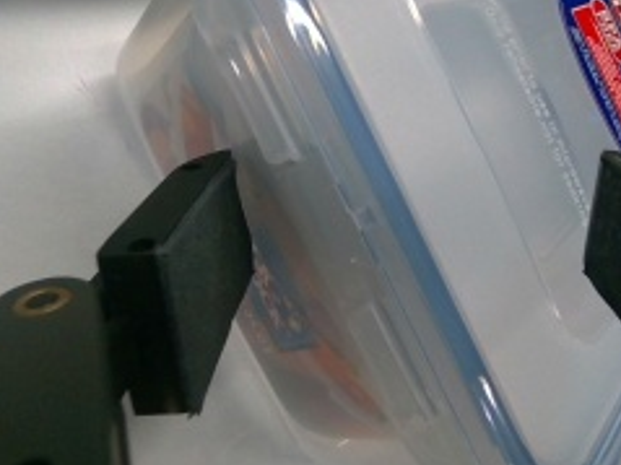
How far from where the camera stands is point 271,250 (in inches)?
3.90

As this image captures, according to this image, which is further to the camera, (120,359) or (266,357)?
(266,357)

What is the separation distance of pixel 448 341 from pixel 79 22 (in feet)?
0.37

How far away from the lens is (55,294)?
0.229 feet

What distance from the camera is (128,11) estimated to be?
147 millimetres

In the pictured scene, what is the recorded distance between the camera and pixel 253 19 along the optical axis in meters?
0.09

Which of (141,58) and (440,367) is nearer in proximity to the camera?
(440,367)

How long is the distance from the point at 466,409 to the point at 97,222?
85 mm

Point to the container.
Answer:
(456, 154)

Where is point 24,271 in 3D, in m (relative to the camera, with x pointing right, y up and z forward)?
(-0.054, -0.007, 0.117)

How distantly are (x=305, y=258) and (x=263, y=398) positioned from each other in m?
0.05

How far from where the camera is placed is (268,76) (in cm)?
9.0

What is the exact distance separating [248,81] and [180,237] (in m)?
0.03

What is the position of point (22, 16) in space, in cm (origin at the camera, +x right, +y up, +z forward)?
(-6.3, 4.8, 13.2)

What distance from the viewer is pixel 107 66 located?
139 millimetres

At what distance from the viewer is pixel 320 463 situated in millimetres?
138

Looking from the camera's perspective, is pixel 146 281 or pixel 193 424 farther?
pixel 193 424

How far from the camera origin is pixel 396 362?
96 mm
